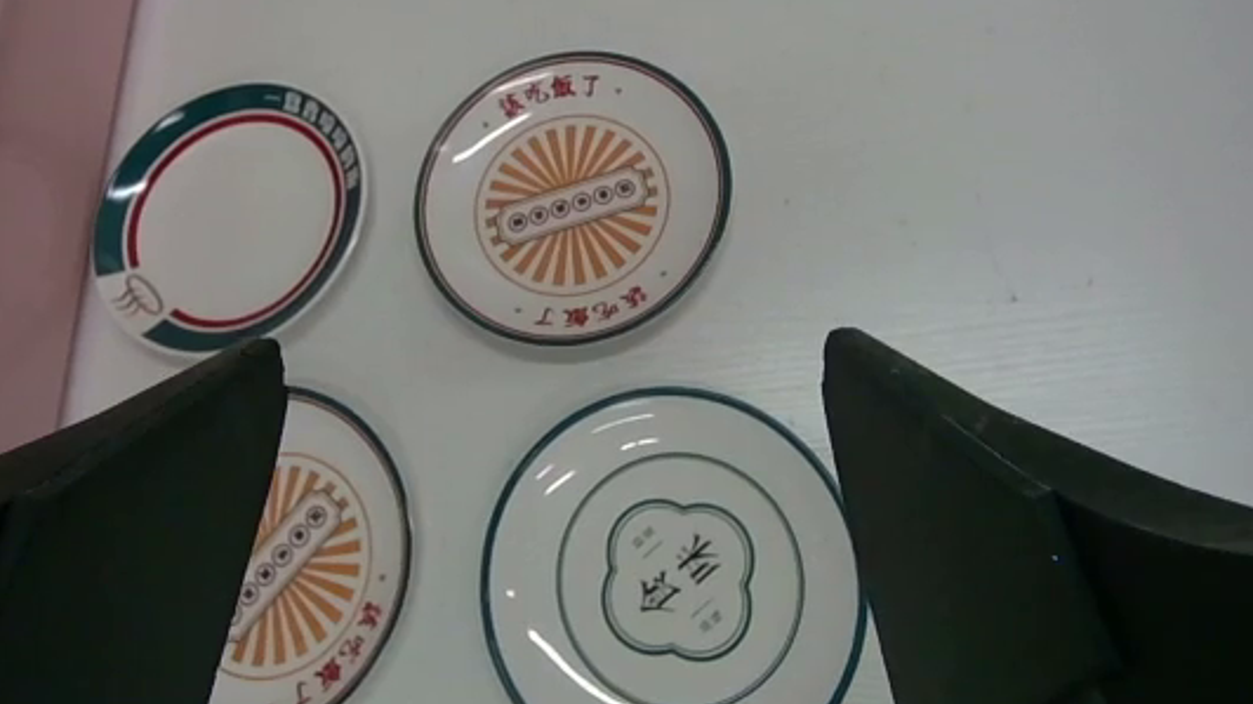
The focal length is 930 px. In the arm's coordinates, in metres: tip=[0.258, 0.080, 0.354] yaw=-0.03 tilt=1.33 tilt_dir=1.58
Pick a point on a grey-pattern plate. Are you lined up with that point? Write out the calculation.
Grey-pattern plate: at (674, 585)
Spot straight below the gripper: (715, 569)
Error right in the picture ≈ -0.020 m
Error up in the picture ≈ -0.007 m
Picture right, in the arm's axes = (cos(yaw), sin(yaw)) = (cos(-0.03), sin(-0.03)) = (1.000, -0.030)
Picture up, in the arm's axes = (-sin(yaw), cos(yaw)) = (0.030, 1.000)
Move = error right * picture right + error up * picture up = -0.020 * (1.000, -0.030) + (-0.007) * (0.030, 1.000) = (-0.020, -0.006) m
New position = tip + move = (0.258, 0.080) + (-0.020, -0.006) = (0.238, 0.074) m
Length of the move = sqrt((-0.020)^2 + (-0.006)^2) = 0.021 m
Lined up (within 0.02 m)? 0.021 >= 0.02, so no
